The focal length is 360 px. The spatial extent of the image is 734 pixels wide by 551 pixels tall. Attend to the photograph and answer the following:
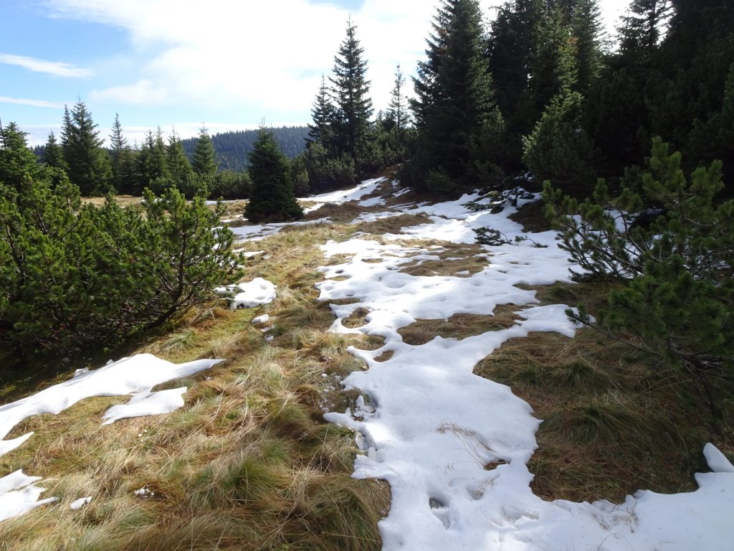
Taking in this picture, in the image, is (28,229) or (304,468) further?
(28,229)

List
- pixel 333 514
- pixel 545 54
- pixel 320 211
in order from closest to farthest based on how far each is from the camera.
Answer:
pixel 333 514 < pixel 545 54 < pixel 320 211

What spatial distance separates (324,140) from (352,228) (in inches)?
936

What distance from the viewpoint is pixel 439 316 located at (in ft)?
14.7

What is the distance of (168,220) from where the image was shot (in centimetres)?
459

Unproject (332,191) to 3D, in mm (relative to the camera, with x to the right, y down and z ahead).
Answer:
(-2480, -6008, 25891)

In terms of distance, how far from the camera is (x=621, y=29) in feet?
73.9

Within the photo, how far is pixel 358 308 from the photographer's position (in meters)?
4.97

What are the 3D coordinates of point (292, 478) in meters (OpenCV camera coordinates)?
(-0.46, 1.24, 2.22)

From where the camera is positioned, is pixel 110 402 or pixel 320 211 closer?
pixel 110 402

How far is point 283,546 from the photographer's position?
5.93ft

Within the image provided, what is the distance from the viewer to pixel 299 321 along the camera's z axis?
15.6ft

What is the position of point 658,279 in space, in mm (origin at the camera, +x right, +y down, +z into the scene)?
(1831, 25, 2281)

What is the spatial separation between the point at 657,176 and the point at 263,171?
1328 centimetres

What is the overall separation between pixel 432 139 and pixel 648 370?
15.7m

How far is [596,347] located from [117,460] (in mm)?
3961

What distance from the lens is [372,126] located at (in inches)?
1298

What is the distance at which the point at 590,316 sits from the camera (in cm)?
399

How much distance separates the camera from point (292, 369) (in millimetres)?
3590

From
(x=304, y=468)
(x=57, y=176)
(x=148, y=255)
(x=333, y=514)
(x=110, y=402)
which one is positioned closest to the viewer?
(x=333, y=514)

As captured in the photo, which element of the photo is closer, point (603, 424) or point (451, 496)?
point (451, 496)

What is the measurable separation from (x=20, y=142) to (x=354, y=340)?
24.0 m

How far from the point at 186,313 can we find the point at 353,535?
4.46 metres
